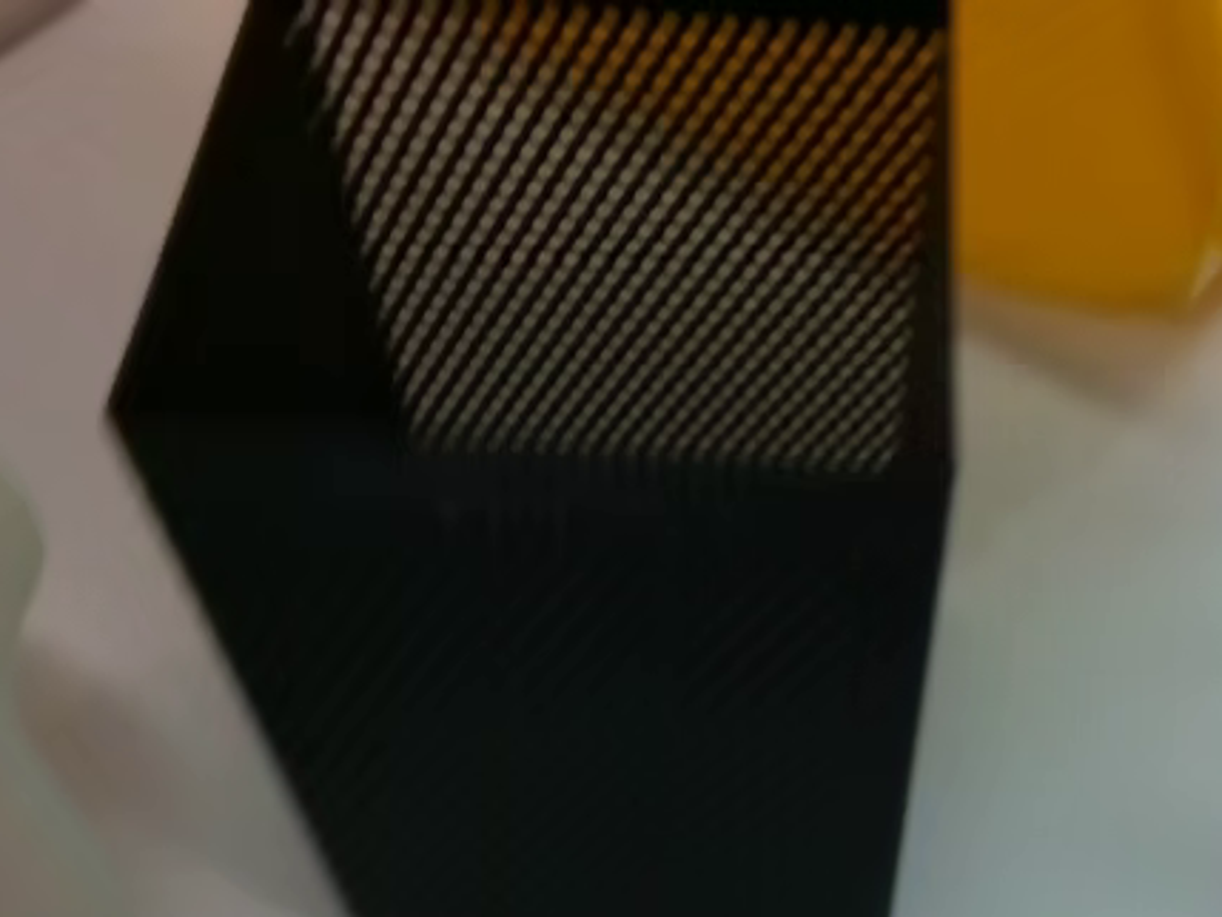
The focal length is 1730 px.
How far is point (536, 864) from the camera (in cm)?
21.0
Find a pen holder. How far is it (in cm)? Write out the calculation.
Position in the image: (622, 570)
Edges: (141, 488), (949, 488)
Apparent size = 949 − 141 = 808 px
True size ≈ 7.0 cm
Distance from the camera = focal length × true size / apparent size = 1730 × 7.0 / 808 = 15.0 cm
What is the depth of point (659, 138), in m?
0.202
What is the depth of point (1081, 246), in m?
0.288
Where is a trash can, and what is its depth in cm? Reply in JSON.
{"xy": [633, 684], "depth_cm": 17.5}
